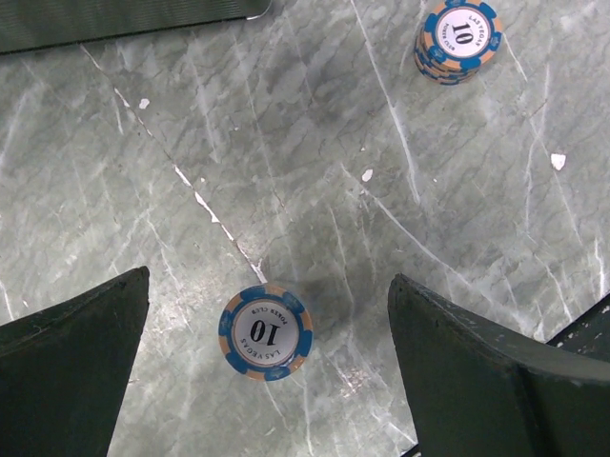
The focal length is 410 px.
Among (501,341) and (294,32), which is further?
(294,32)

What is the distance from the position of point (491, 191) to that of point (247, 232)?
0.462 ft

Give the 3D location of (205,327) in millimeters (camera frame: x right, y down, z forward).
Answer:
(-58, 58, 237)

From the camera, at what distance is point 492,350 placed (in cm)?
8.1

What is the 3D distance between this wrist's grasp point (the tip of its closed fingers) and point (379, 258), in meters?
0.10

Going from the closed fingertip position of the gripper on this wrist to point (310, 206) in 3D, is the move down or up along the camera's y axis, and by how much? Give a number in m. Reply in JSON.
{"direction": "up", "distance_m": 0.031}

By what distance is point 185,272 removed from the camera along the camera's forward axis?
0.786 feet

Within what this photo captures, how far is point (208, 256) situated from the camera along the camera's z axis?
0.24 metres

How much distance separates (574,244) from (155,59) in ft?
0.88

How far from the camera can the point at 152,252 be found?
0.24 m

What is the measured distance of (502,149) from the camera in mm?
239

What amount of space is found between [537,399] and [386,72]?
216 mm

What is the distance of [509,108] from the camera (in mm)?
240

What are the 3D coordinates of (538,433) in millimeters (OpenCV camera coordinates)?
(36, 31, 64)

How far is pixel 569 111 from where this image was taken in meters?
0.24

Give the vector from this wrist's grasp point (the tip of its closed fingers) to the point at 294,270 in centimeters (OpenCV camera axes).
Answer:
(0.7, 0.6, 8.9)

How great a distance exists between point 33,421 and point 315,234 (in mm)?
175

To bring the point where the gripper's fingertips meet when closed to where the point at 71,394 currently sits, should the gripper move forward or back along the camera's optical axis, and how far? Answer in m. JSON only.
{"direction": "back", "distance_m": 0.056}

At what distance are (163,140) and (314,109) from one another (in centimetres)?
9.3

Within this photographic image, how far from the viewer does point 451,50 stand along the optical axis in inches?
8.69

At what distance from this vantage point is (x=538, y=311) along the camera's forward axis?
23.2 cm

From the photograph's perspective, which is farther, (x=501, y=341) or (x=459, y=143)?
(x=459, y=143)

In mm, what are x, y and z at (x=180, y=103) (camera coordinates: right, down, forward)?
(-76, -76, 247)

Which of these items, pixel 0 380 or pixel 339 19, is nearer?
pixel 0 380

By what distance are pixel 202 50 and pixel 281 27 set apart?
5.0 cm
